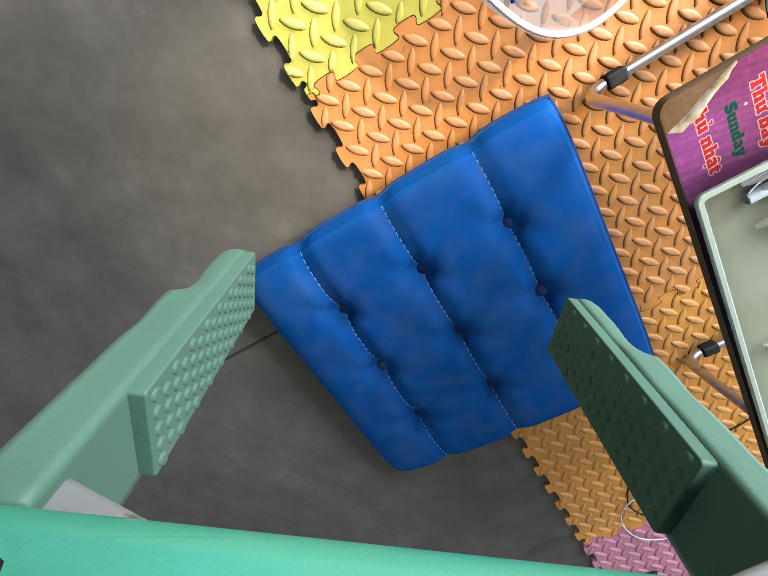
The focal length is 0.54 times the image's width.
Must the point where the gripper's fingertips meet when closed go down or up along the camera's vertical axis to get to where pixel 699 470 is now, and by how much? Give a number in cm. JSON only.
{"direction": "down", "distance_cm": 3.0}

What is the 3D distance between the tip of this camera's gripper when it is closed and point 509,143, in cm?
50.7

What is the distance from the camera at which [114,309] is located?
0.77 m

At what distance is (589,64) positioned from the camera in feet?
1.92

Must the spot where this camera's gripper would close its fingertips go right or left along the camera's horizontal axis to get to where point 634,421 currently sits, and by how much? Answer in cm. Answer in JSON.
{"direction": "right", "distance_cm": 5.2}

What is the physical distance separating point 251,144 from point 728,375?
0.96m

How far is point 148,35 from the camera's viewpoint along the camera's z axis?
58.4 cm

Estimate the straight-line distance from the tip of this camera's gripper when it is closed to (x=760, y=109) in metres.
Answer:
0.37

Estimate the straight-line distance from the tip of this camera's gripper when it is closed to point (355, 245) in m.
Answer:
0.51

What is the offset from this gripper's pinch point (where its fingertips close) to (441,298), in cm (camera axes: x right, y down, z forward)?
(8.4, 1.2, 53.9)

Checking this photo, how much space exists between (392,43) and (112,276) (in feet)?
1.98

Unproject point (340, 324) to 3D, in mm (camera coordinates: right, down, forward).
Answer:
(-74, 62, 722)

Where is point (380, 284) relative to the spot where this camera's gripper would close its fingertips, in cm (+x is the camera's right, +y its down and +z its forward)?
(-1.4, -1.1, 52.4)

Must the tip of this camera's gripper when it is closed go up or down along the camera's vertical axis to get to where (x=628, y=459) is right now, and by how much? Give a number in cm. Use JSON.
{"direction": "down", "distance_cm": 3.6}

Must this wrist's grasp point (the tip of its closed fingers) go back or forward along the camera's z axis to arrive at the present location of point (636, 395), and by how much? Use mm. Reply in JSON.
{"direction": "back", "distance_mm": 43}

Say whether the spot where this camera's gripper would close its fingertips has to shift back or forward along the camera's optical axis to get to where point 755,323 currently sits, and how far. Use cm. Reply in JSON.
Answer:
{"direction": "forward", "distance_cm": 26.2}

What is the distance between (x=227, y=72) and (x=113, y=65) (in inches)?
6.33

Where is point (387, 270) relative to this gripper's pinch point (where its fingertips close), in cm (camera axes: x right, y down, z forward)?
(-0.3, -3.3, 51.5)

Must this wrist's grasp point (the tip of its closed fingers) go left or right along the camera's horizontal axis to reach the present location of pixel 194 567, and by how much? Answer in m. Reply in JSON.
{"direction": "left", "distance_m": 0.026}

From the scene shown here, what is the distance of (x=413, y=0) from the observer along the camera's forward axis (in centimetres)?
55.6
